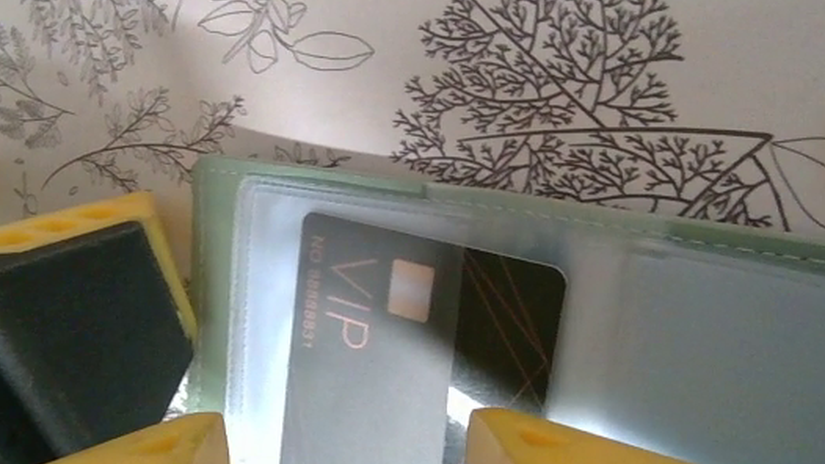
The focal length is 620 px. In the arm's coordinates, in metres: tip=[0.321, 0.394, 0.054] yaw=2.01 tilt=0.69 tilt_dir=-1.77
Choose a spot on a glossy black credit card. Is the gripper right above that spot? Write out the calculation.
Glossy black credit card: pixel (417, 331)
Going straight down, the gripper lands at: (437, 377)
Error right in the image: about -0.004 m
Error up in the image: about 0.008 m
Image right, in the arm's axes = (cos(yaw), sin(yaw)) = (cos(2.01), sin(2.01)) = (-0.425, 0.905)
Image up, in the arm's axes = (-sin(yaw), cos(yaw)) = (-0.905, -0.425)
Move = error right * image right + error up * image up = -0.004 * (-0.425, 0.905) + 0.008 * (-0.905, -0.425) = (-0.006, -0.007) m
Goal = tip + move = (0.321, 0.394) + (-0.006, -0.007) = (0.315, 0.387) m
Distance to move = sqrt((-0.006)^2 + (-0.007)^2) = 0.009 m
Lined up (within 0.02 m)? 0.009 < 0.02, so yes
